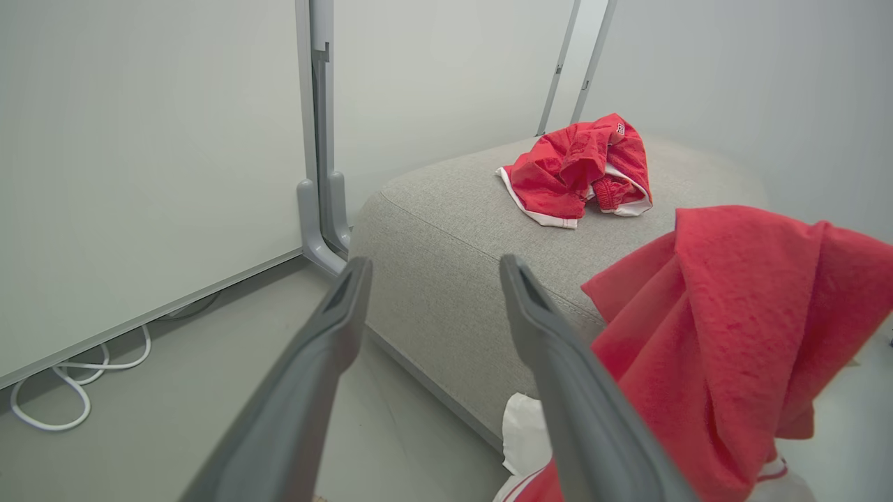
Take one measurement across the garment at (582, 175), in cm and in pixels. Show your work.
Actual size ≈ 17.9 cm
Edge pixels: (510, 194), (645, 159)
Apparent size = sqrt((645 - 510)^2 + (194 - 159)^2) = 139 px
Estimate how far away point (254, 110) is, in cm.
58.0
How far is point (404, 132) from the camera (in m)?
0.890
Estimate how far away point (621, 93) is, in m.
1.260
